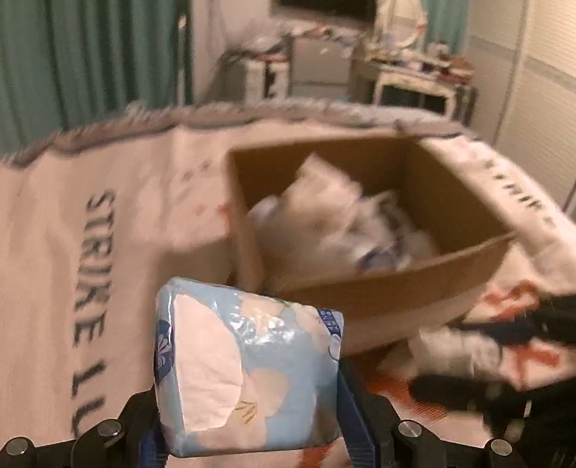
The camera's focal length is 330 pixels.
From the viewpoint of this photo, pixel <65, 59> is 59.2 inches away.
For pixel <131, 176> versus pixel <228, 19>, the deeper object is pixel <228, 19>.
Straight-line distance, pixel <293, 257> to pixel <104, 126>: 20.5 inches.
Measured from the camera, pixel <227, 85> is 77.5 inches away.
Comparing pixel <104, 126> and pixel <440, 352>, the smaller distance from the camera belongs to pixel <440, 352>.
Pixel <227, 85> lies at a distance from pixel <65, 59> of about 43.3 inches.
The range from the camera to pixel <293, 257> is 9.2 inches.
